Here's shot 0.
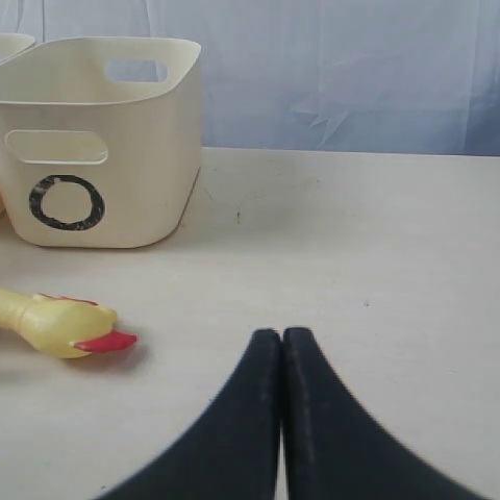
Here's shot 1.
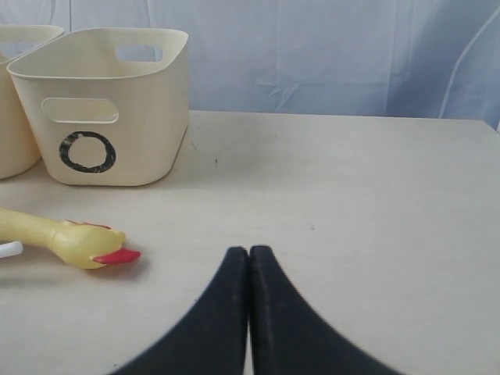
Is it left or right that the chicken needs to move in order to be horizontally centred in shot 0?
Right

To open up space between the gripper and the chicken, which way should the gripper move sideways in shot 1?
Right

